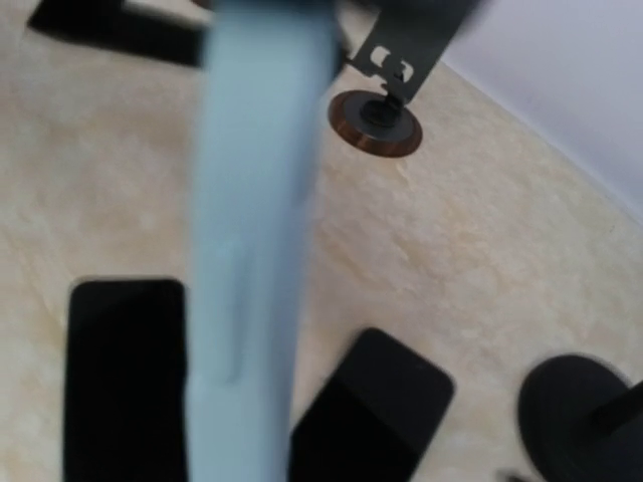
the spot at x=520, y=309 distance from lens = 379mm
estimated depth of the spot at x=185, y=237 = 343mm
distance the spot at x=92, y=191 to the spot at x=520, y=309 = 331mm
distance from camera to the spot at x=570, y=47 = 518mm
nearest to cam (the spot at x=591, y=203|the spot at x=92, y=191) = The spot at x=92, y=191
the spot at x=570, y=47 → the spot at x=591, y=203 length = 178mm
